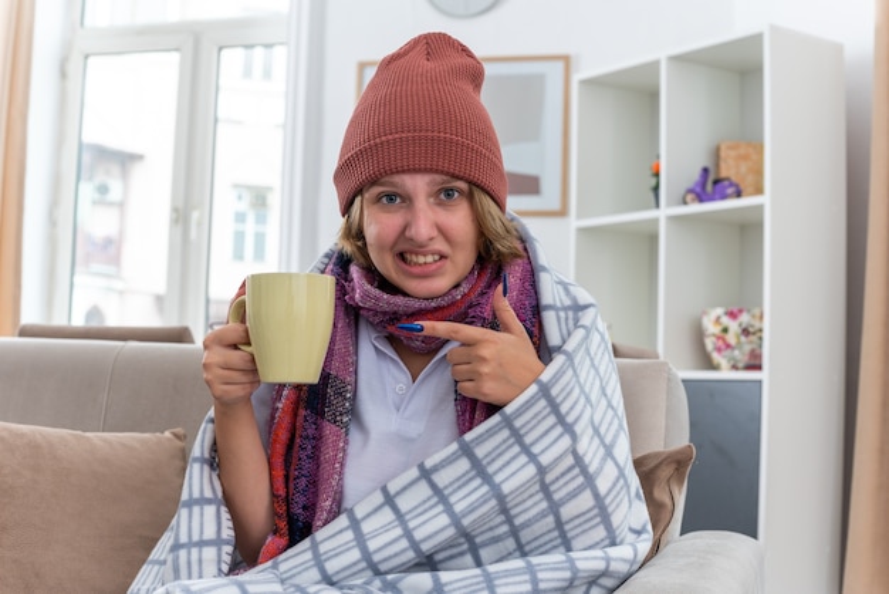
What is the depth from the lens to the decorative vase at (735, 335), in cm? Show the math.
Edges: (731, 307), (731, 370)
Real span parallel to the image plane ≈ 17.2 cm
Span in pixels = 370 - 307 = 63 px
Focal length ≈ 1140 px
Distance = focal length * real span / span in pixels = 1140 * 17.2 / 63 = 311.2 cm
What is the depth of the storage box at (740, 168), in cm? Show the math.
Edges: (742, 141), (742, 196)
Real span parallel to the image plane ≈ 15.5 cm
Span in pixels = 196 - 141 = 55 px
Distance = focal length * real span / span in pixels = 1140 * 15.5 / 55 = 321.3 cm
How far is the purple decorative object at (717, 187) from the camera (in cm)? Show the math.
Edges: (683, 197), (741, 190)
Real span parallel to the image plane ≈ 16.4 cm
Span in pixels = sqrt((741 - 683)^2 + (197 - 190)^2) = 58 px
Distance = focal length * real span / span in pixels = 1140 * 16.4 / 58 = 322.3 cm
